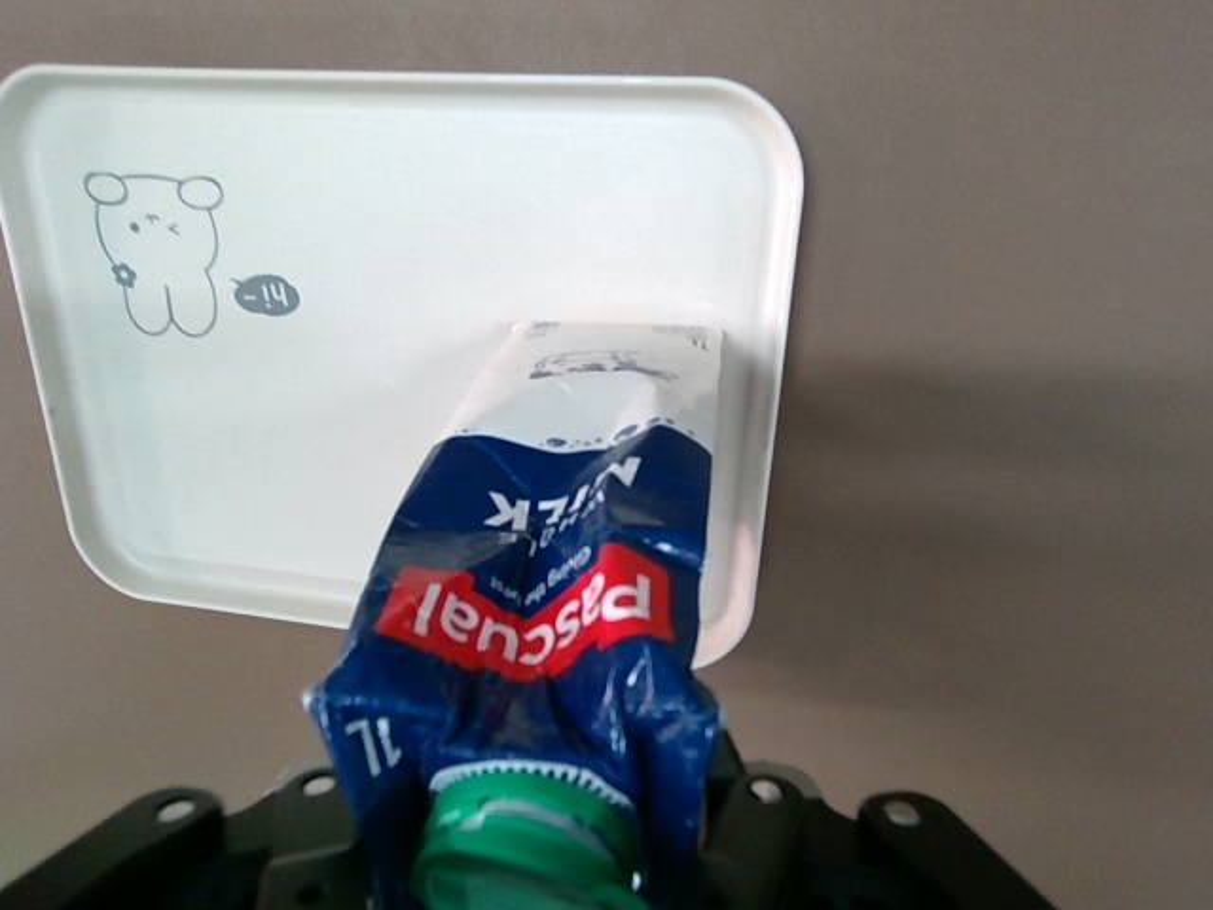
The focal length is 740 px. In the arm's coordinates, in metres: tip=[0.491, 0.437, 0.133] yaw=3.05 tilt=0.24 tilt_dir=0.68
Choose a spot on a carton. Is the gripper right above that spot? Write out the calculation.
Carton: at (550, 569)
Going straight down, the gripper lands at: (641, 510)
Offset right in the picture ≈ 0.004 m
Offset up in the picture ≈ 0.048 m (measured parallel to the ground, though from here the point appears below the landing spot)
Picture right, in the arm's axes = (cos(yaw), sin(yaw)) = (cos(3.05), sin(3.05)) = (-0.996, 0.091)
Picture up, in the arm's axes = (-sin(yaw), cos(yaw)) = (-0.091, -0.996)
Move = offset right × picture right + offset up × picture up = 0.004 × (-0.996, 0.091) + 0.048 × (-0.091, -0.996) = (-0.008, -0.047) m
Target = tip + move = (0.491, 0.437) + (-0.008, -0.047) = (0.483, 0.390) m
Length of the move = √((-0.008)² + (-0.047)²) = 0.048 m
Lined up (within 0.02 m)? 0.048 ≥ 0.02, so no
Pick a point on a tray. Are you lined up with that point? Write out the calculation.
Tray: at (380, 455)
Going straight down, the gripper lands at: (641, 510)
Offset right in the picture ≈ -0.111 m
Offset up in the picture ≈ 0.018 m
Picture right, in the arm's axes = (cos(yaw), sin(yaw)) = (cos(3.05), sin(3.05)) = (-0.996, 0.091)
Picture up, in the arm's axes = (-sin(yaw), cos(yaw)) = (-0.091, -0.996)
Move = offset right × picture right + offset up × picture up = -0.111 × (-0.996, 0.091) + 0.018 × (-0.091, -0.996) = (0.109, -0.028) m
Target = tip + move = (0.491, 0.437) + (0.109, -0.028) = (0.600, 0.409) m
Length of the move = √(0.109² + (-0.028)²) = 0.113 m
Lined up (within 0.02 m)? 0.113 ≥ 0.02, so no
